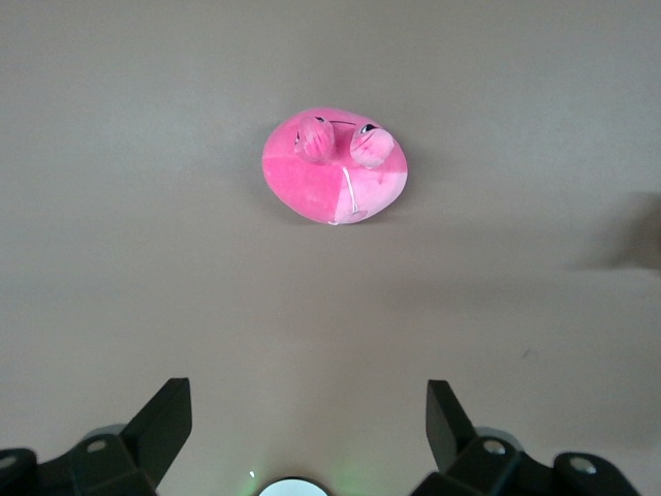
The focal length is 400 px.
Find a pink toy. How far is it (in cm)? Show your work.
Pixel: (334, 165)
Endpoints: (288, 120), (379, 211)
Span in pixels = sqrt((379 - 288)^2 + (211 - 120)^2) = 129 px
True span: about 16.1 cm
Depth = focal length * true span / span in pixels = 400 * 16.1 / 129 = 49.9 cm
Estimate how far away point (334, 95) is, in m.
0.581
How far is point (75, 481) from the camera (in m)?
0.096
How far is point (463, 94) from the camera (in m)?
0.578
